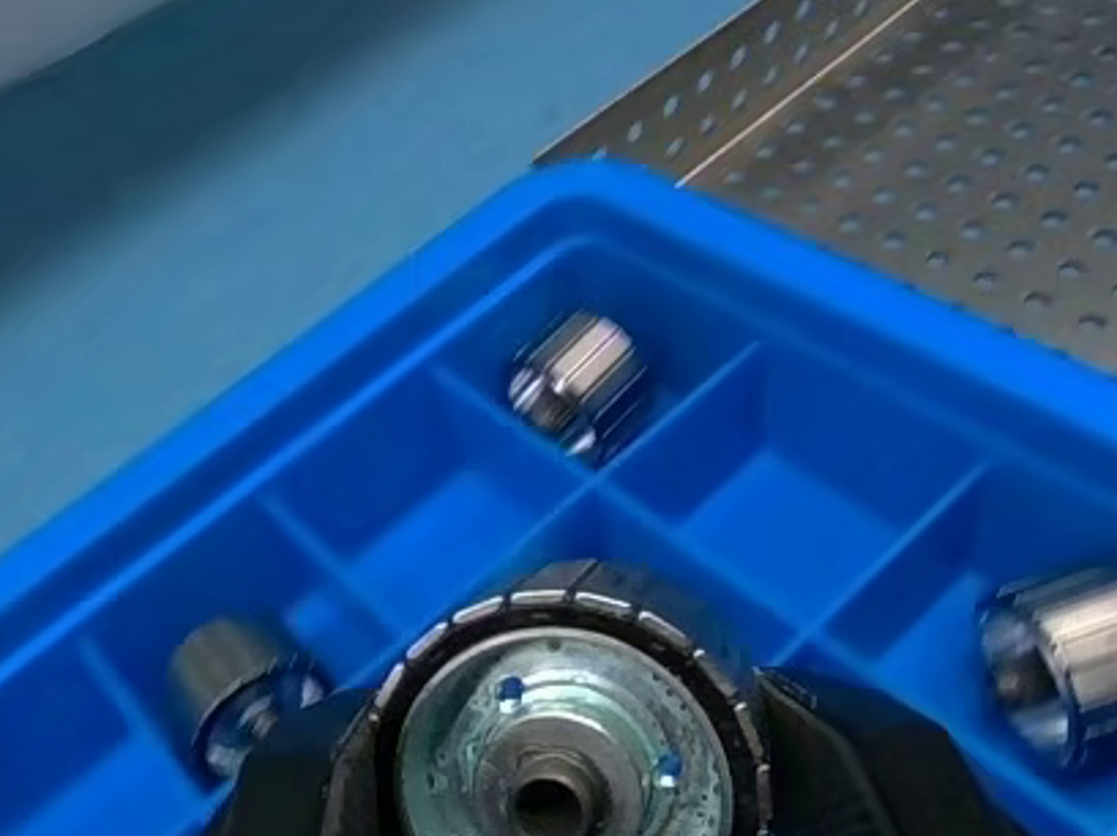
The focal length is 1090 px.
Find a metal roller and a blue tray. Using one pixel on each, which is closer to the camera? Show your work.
Metal roller: pixel (1082, 651), depth ≈ 18.0 cm
Blue tray: pixel (858, 460), depth ≈ 23.1 cm
Comparison: 18.0 < 23.1
Answer: metal roller
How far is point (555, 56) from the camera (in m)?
0.38
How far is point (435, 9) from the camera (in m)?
0.41
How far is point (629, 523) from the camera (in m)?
0.22
